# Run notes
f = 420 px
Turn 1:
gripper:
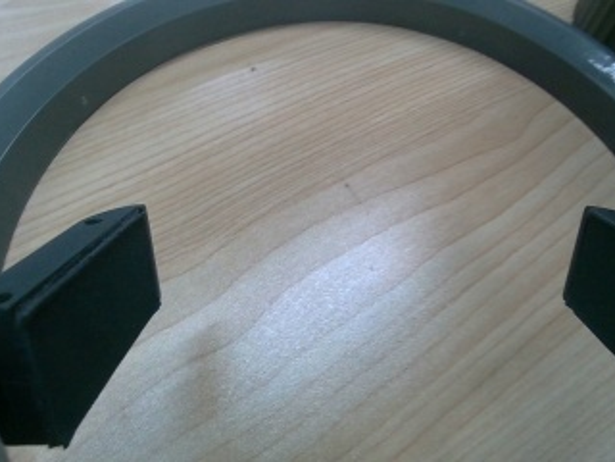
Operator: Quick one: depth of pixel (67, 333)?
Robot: About 67 mm
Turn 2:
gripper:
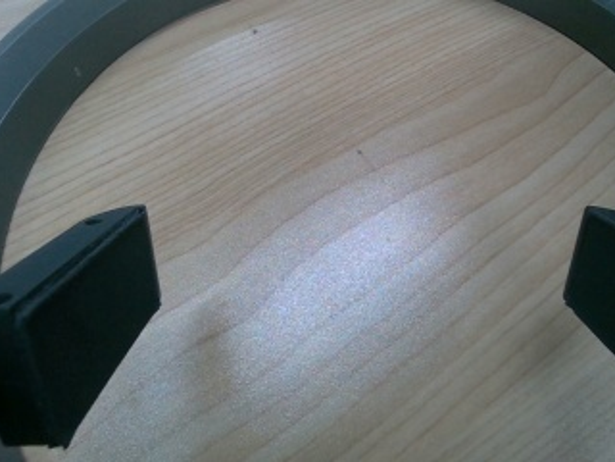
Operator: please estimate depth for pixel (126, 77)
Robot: About 159 mm
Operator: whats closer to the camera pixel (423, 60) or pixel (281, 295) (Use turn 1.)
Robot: Pixel (281, 295)
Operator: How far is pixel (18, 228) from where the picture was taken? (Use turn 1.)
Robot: About 143 mm
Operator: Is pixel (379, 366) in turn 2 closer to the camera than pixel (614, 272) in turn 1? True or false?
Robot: False
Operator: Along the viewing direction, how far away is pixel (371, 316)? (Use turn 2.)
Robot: About 118 mm
